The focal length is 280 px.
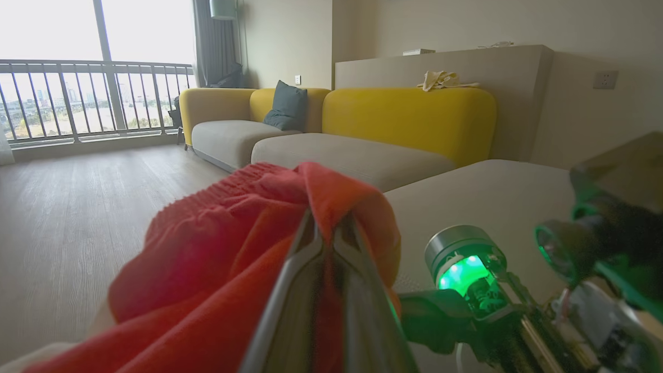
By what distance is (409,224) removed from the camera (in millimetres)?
597

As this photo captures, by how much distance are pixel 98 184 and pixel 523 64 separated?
2694 mm

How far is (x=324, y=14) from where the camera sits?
7.288 feet

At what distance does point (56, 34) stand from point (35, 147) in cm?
105.7

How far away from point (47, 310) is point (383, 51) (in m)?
2.395

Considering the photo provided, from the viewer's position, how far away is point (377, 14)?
2154 mm

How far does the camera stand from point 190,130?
2.615 metres

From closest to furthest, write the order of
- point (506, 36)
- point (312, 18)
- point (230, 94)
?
point (506, 36) < point (312, 18) < point (230, 94)

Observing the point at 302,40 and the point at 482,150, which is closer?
the point at 482,150

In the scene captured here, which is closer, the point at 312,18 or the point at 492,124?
the point at 492,124

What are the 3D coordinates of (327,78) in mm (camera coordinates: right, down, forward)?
(-41, -932, 2353)

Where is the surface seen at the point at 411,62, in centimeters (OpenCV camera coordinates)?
(50.4, -78.5, 171.1)

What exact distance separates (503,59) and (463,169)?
0.726m

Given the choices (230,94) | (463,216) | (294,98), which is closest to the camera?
(463,216)

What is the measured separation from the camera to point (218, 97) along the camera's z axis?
8.617 ft

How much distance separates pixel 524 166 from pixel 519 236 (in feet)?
2.181

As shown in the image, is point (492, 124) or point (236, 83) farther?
point (236, 83)

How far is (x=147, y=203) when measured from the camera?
161.7 cm

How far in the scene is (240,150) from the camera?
184.6cm

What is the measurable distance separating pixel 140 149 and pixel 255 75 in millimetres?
1486

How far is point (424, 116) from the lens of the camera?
4.625 feet

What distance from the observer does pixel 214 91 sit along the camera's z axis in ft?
8.563

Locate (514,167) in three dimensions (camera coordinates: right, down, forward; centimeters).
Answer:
(71.4, -7.4, 105.2)
